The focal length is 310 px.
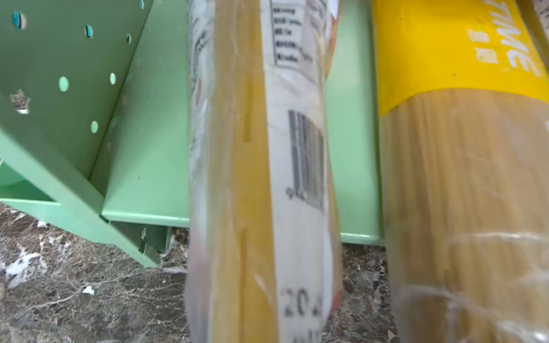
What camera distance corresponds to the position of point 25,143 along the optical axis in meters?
0.088

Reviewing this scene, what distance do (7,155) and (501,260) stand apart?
0.517 feet

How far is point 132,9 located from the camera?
0.171 m

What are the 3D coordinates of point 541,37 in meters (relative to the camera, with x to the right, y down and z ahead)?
(0.149, -0.071, 0.184)

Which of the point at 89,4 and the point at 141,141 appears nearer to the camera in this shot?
the point at 89,4

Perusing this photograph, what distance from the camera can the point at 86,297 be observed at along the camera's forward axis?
0.240m

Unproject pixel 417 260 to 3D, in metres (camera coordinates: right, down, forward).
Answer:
(0.051, 0.030, 0.121)

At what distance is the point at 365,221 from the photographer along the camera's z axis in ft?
0.486

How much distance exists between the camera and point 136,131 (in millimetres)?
157

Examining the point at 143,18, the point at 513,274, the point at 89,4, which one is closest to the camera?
the point at 513,274

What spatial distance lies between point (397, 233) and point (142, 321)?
0.656ft

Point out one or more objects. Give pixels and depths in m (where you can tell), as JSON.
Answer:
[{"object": "yellow-ended pack", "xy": [479, 172], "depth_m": 0.123}, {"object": "clear spaghetti pack", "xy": [258, 150]}]

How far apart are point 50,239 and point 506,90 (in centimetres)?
32.6

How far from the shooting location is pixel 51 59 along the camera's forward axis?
10.9 centimetres

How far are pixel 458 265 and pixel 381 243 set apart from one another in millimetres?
40

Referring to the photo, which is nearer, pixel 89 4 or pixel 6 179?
pixel 89 4

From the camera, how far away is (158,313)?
0.240m

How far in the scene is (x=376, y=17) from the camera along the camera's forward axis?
185mm
